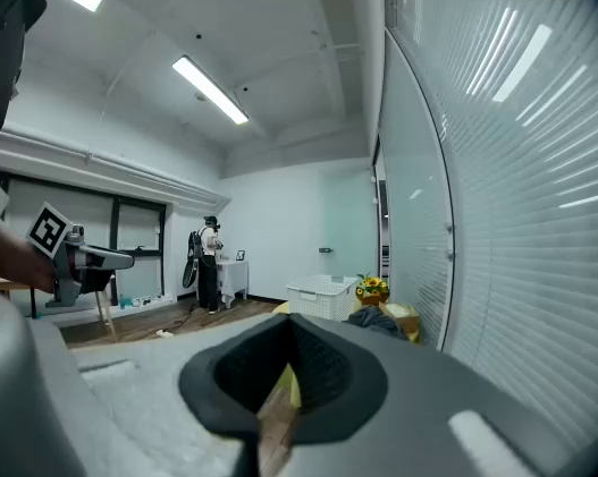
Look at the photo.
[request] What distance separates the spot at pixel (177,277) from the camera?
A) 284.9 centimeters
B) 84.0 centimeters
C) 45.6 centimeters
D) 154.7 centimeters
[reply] A
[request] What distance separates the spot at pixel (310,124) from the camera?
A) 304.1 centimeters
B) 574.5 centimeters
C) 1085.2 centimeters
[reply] A
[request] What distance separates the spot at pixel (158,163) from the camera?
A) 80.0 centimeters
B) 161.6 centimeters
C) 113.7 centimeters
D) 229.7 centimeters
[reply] D
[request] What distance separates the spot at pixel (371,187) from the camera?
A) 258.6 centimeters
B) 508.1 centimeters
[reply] A
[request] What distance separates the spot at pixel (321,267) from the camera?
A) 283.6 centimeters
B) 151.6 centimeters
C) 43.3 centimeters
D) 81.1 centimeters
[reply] A
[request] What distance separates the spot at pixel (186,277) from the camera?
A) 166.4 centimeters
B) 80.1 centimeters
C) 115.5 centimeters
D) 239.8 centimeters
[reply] D
